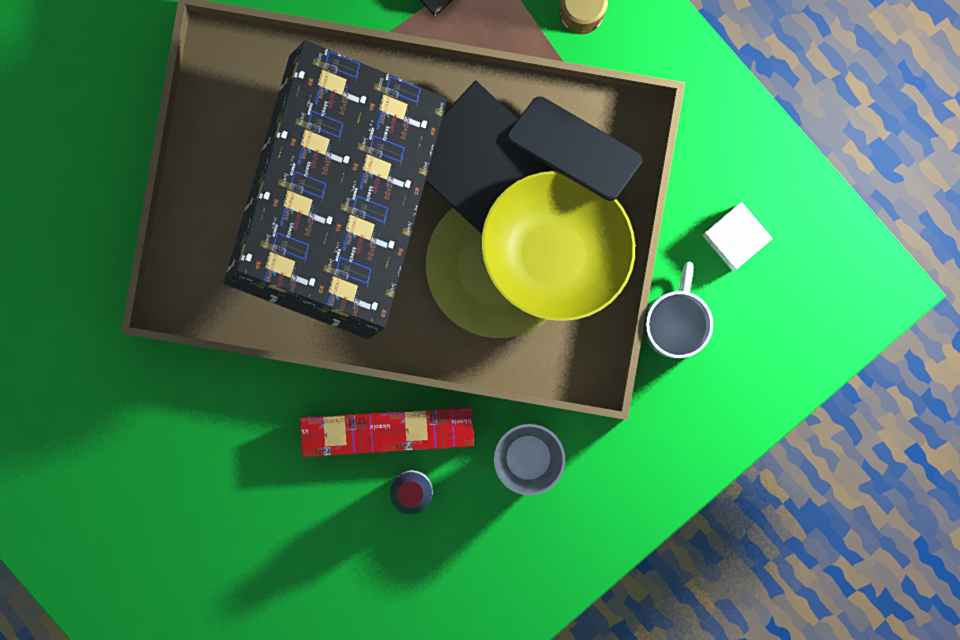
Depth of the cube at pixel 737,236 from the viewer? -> 13.4 ft
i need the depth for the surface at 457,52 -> 13.4 ft
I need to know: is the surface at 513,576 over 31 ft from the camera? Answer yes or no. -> no
